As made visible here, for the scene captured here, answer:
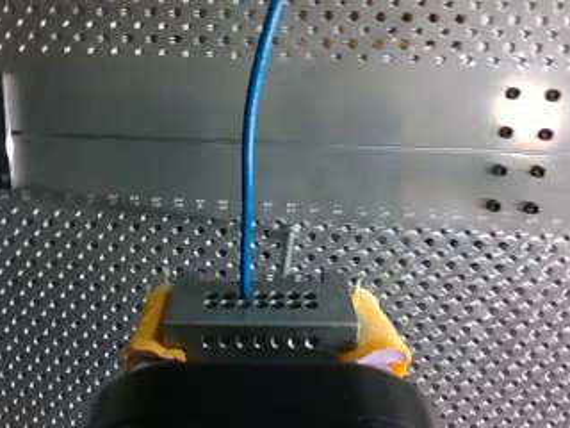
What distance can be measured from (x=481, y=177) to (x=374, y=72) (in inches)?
4.86

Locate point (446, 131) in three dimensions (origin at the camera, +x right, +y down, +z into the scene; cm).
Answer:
(13.0, -6.7, 44.5)

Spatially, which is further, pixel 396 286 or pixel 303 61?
pixel 396 286

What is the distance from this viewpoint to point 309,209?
0.467 metres

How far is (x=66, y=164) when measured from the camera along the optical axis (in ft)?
1.528

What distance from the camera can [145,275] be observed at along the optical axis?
0.489 meters

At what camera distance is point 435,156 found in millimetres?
451

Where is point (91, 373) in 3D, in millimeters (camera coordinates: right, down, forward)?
(-192, 159, 520)

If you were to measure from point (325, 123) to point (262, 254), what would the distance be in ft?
0.415

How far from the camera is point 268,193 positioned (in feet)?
1.523

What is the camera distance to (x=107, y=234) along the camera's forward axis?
48.0cm

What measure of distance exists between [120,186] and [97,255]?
7.1cm

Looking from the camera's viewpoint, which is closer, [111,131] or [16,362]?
[111,131]

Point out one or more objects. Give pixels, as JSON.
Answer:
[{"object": "dark connector", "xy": [262, 316]}]

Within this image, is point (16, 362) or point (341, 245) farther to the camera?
point (16, 362)

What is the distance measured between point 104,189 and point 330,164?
0.658 feet

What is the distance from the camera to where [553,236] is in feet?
1.520

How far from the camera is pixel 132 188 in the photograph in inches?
18.45
